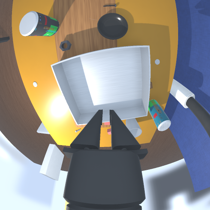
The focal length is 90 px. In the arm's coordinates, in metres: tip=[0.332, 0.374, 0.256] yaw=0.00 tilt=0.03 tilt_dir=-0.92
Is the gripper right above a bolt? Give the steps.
Bolt: pixel (110, 5)
Where the gripper would land: (105, 76)
Offset right in the picture ≈ 0.012 m
Offset up in the picture ≈ 0.243 m
Picture right, in the arm's axes = (cos(yaw), sin(yaw)) = (cos(0.00), sin(0.00)) = (1.000, 0.000)
Picture up, in the arm's axes = (-sin(yaw), cos(yaw)) = (0.000, 1.000)
Move = offset right × picture right + offset up × picture up = 0.012 × (1.000, 0.000) + 0.243 × (0.000, 1.000) = (0.012, 0.243) m
Goal = tip + move = (0.332, 0.374) + (0.012, 0.243) = (0.344, 0.617) m
Distance to move = √(0.012² + 0.243²) = 0.243 m
Lined up (within 0.02 m)? 0.243 ≥ 0.02, so no
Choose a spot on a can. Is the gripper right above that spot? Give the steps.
Can: pixel (158, 116)
Where the gripper would land: (105, 76)
Offset right in the picture ≈ 0.182 m
Offset up in the picture ≈ -0.096 m
Picture right, in the arm's axes = (cos(yaw), sin(yaw)) = (cos(0.00), sin(0.00)) = (1.000, 0.000)
Picture up, in the arm's axes = (-sin(yaw), cos(yaw)) = (0.000, 1.000)
Move = offset right × picture right + offset up × picture up = 0.182 × (1.000, 0.000) + (-0.096) × (0.000, 1.000) = (0.182, -0.096) m
Goal = tip + move = (0.332, 0.374) + (0.182, -0.096) = (0.514, 0.278) m
Distance to move = √(0.182² + (-0.096)²) = 0.206 m
Lined up (within 0.02 m)? 0.206 ≥ 0.02, so no
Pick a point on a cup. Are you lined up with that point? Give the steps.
Cup: pixel (133, 125)
Where the gripper would land: (105, 76)
Offset right in the picture ≈ 0.114 m
Offset up in the picture ≈ -0.179 m
Picture right, in the arm's axes = (cos(yaw), sin(yaw)) = (cos(0.00), sin(0.00)) = (1.000, 0.000)
Picture up, in the arm's axes = (-sin(yaw), cos(yaw)) = (0.000, 1.000)
Move = offset right × picture right + offset up × picture up = 0.114 × (1.000, 0.000) + (-0.179) × (0.000, 1.000) = (0.114, -0.179) m
Goal = tip + move = (0.332, 0.374) + (0.114, -0.179) = (0.446, 0.195) m
Distance to move = √(0.114² + (-0.179)²) = 0.212 m
Lined up (within 0.02 m)? 0.212 ≥ 0.02, so no
